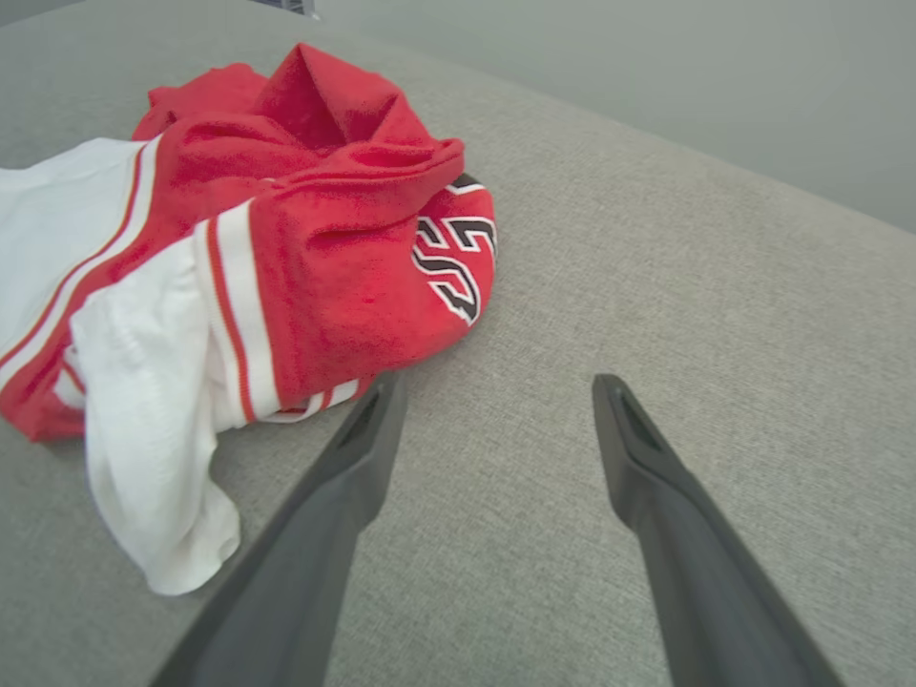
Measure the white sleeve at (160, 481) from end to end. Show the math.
Physical span ≈ 10.5 cm
Edge pixels: (129, 275), (178, 594)
Span in the image = √((178 - 129)² + (594 - 275)²) = 323 px
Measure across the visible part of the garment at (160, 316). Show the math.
Physical span ≈ 19.9 cm
Edge pixels: (25, 433), (406, 104)
Span in the image = √((406 - 25)² + (433 - 104)²) = 503 px
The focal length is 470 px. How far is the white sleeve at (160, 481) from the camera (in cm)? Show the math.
Distance from the camera = focal length × physical span / span in the image = 470 × 10.5 / 323 = 15.3 cm
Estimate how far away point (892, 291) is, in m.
0.279
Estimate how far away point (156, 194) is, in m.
0.224
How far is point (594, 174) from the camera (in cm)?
31.3
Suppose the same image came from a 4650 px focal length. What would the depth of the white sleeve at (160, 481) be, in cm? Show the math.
Distance from the camera = focal length × physical span / span in the image = 4650 × 10.5 / 323 = 151.2 cm
